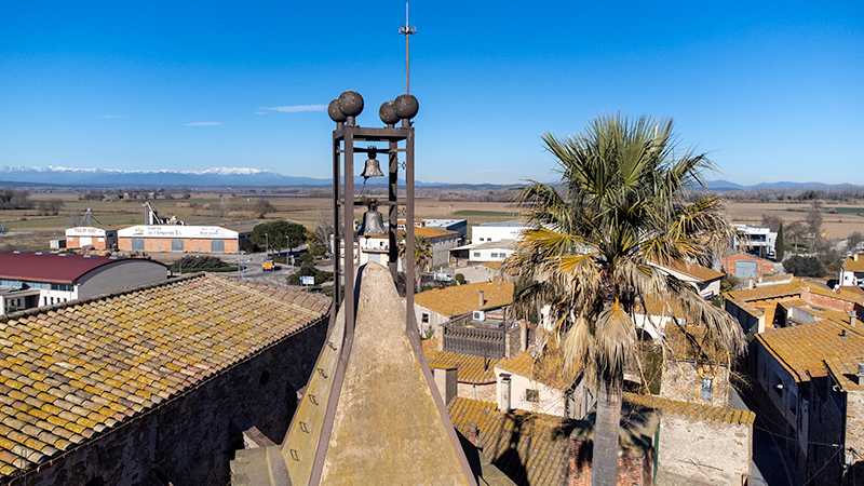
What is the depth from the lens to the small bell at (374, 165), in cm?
669.1
